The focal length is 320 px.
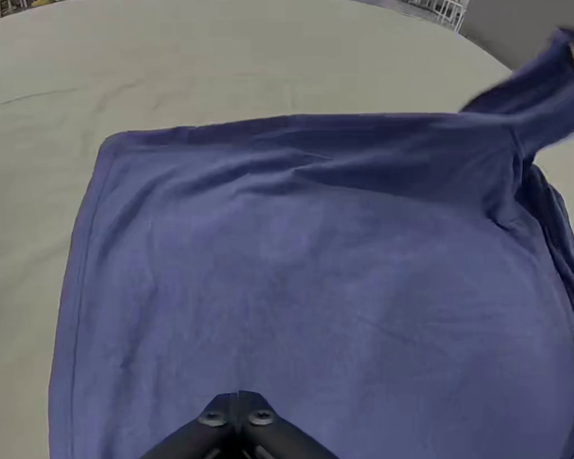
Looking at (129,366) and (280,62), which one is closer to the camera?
(129,366)

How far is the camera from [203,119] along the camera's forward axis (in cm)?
32.6

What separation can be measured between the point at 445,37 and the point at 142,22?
0.990m

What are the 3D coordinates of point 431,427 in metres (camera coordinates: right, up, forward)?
(0.094, -0.117, 0.159)

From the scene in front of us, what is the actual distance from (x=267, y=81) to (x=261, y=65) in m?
0.054

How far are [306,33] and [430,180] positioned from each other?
0.468 m

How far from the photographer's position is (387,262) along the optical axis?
0.738ft

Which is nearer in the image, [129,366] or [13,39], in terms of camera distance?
[129,366]

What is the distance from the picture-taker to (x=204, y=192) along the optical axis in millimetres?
236

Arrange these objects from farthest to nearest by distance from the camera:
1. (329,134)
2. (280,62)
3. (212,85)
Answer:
(280,62) → (212,85) → (329,134)

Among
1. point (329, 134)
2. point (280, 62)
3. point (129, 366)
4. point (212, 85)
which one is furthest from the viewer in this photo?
point (280, 62)

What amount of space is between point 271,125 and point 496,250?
236 mm

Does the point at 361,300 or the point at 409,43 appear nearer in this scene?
the point at 361,300

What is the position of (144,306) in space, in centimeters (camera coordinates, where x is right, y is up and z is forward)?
(-8.4, -4.6, 17.2)

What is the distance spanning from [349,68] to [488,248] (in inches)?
14.61

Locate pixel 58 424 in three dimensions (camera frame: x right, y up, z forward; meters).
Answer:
(-0.127, -0.112, 0.126)

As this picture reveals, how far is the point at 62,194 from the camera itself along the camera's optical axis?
231 millimetres

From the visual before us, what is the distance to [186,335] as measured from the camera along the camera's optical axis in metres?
0.166

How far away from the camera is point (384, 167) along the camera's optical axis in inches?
11.16

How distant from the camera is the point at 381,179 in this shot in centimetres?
28.4

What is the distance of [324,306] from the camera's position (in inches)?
7.67

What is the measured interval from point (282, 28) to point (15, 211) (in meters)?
0.606

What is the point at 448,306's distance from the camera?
0.212 meters
